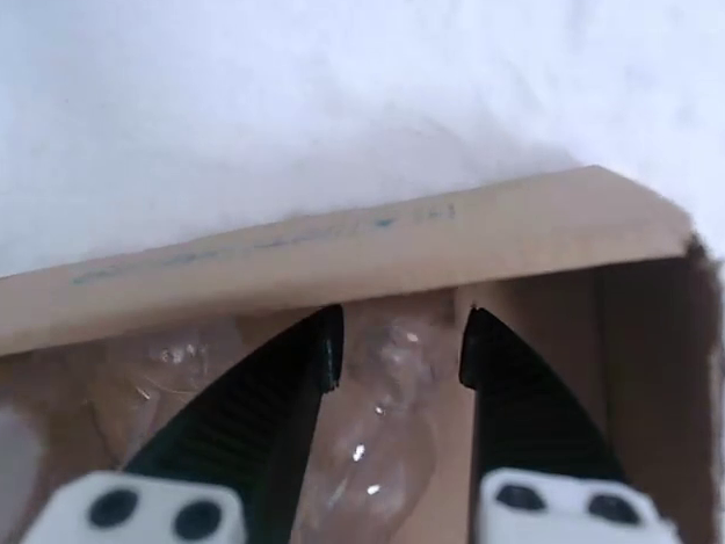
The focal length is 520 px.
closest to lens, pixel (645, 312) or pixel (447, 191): pixel (645, 312)
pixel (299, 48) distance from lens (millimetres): 121
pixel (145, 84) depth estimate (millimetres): 128
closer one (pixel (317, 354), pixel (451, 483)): pixel (317, 354)
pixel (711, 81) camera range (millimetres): 111
